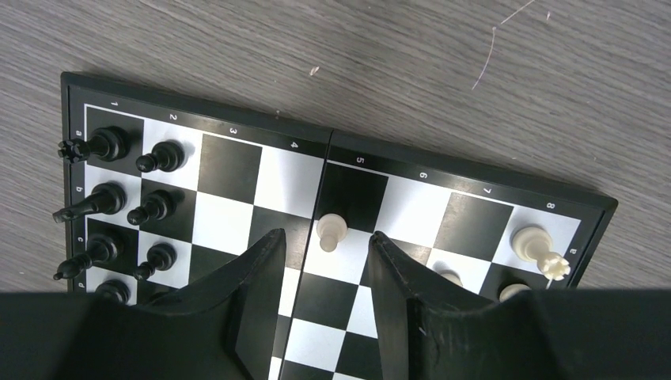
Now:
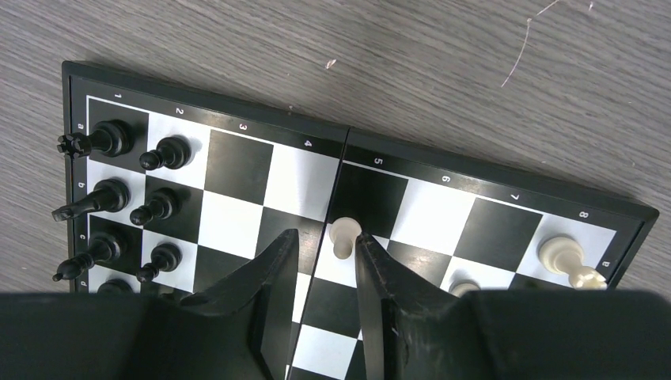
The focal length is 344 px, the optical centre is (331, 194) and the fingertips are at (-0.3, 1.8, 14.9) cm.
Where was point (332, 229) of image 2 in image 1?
[319, 225]
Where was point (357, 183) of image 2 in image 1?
[341, 181]
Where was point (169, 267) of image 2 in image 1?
[165, 265]
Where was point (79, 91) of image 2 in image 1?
[77, 100]
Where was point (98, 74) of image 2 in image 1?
[95, 84]
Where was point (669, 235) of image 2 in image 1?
[630, 224]
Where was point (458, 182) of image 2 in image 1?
[435, 178]
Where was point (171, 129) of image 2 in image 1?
[165, 134]
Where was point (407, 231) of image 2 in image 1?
[390, 225]
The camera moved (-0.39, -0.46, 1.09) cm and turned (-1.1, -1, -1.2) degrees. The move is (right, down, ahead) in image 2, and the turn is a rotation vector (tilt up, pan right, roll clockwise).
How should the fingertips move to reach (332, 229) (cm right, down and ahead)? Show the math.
Same point in image 1: (319, 225)
Lens distortion: small
Without the rotation = (319, 225) rotated by (1.1, 1, 1.2) degrees = (324, 218)
Disparity in y = 218 - 229 = -11 px
Pixels from centre = 218 - 194 = 24 px
Depth = (focal length * move down - pixels from centre * move ahead) / disparity = (344 * (-0.46) - 24 * 1.09) / (-11) = (-158.24 - 26.16) / (-11) = -184.4 / (-11) = 16.8 cm
Right of the camera = (x - centre x) * depth / focal length = (332 - 331) * 16.8 / 344 = 0.0 cm
Down from the camera = (y - centre y) * depth / focal length = (229 - 194) * 16.8 / 344 = 1.7 cm
Offset = (right, down, depth) - fingertips = (0.0, 1.7, 16.8) - (-0.3, 1.8, 14.9) = (0.3, -0.1, 1.9) cm
Between the fingers? maybe
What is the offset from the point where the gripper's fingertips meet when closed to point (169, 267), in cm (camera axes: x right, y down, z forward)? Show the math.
Same point in image 1: (165, 265)
Lens distortion: small
Without the rotation = (165, 265) rotated by (1.1, 1, 1.2) degrees = (172, 254)
Disparity in y = 254 - 267 = -13 px
Pixels from centre = 254 - 194 = 60 px
Depth = (focal length * move down - pixels from centre * move ahead) / disparity = (344 * (-0.46) - 60 * 1.09) / (-13) = (-158.24 - 65.4) / (-13) = -223.64 / (-13) = 17.2 cm
Right of the camera = (x - centre x) * depth / focal length = (169 - 331) * 17.2 / 344 = -8.1 cm
Down from the camera = (y - centre y) * depth / focal length = (267 - 194) * 17.2 / 344 = 3.6 cm
Offset = (right, down, depth) - fingertips = (-8.1, 3.6, 17.2) - (-0.3, 1.8, 14.9) = (-7.8, 1.8, 2.3) cm
Between the fingers? no
